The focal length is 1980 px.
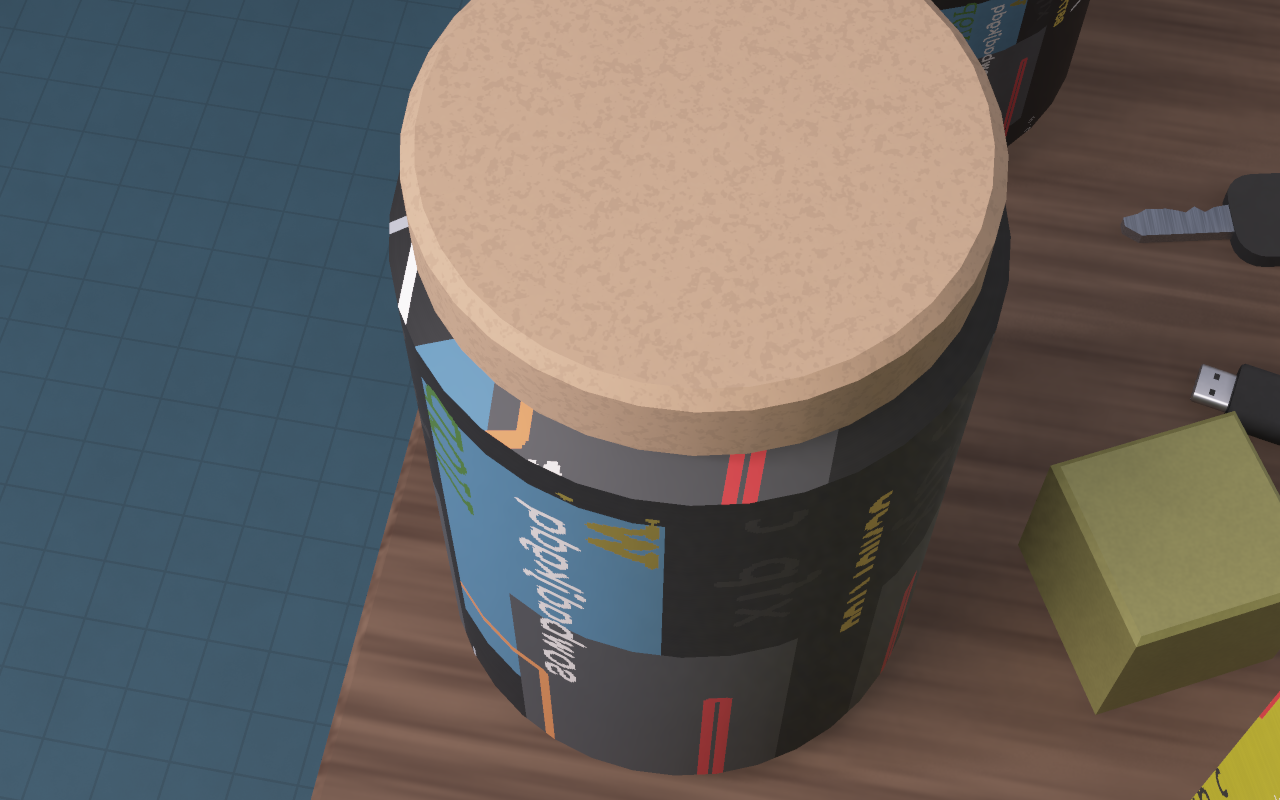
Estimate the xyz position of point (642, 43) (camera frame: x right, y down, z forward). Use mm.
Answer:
(0, -45, 252)

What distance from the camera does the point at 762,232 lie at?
238 mm

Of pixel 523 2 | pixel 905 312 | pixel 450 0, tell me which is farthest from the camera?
pixel 450 0

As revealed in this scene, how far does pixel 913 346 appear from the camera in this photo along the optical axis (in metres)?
0.233

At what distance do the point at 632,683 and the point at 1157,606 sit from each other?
8.8 centimetres

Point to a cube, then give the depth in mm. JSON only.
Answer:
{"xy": [1160, 560], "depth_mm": 324}

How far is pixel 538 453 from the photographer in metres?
0.245

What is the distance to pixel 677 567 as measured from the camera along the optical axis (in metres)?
0.259

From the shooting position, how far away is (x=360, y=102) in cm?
117.7

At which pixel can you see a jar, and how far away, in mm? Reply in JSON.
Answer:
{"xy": [695, 349], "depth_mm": 230}

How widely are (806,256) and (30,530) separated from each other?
87.9 cm

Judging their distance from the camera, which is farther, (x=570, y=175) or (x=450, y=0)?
(x=450, y=0)

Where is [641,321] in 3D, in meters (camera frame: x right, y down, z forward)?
(0.000, -0.009, 0.232)

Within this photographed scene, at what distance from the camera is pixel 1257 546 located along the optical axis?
32.5 centimetres

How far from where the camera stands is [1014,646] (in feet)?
1.158

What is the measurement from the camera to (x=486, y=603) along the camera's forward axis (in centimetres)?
30.8

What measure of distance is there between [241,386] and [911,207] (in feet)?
2.889

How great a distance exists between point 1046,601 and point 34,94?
0.956 meters

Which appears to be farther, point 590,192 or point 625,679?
point 625,679
